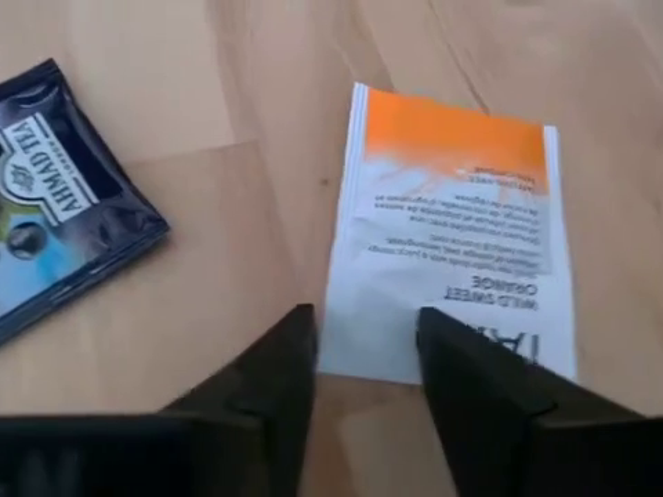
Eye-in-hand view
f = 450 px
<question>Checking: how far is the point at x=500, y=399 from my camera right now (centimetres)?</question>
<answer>I'd say 6.5 cm.</answer>
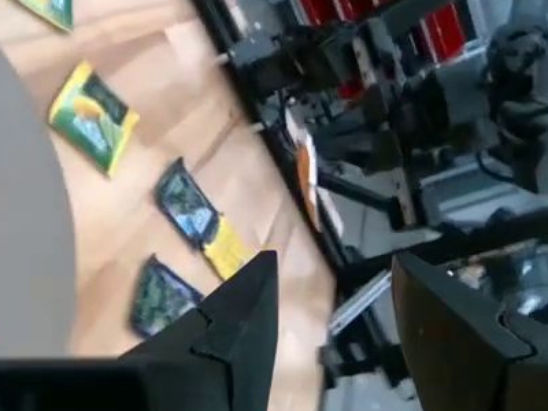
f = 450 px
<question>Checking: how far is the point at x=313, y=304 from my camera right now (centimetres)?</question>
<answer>I'd say 65.1 cm.</answer>
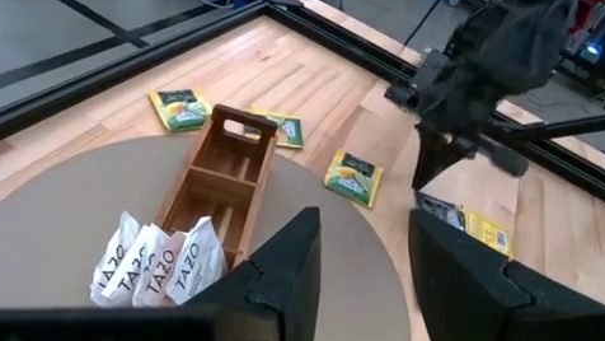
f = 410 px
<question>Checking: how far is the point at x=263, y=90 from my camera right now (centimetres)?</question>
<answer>I'd say 59.4 cm.</answer>
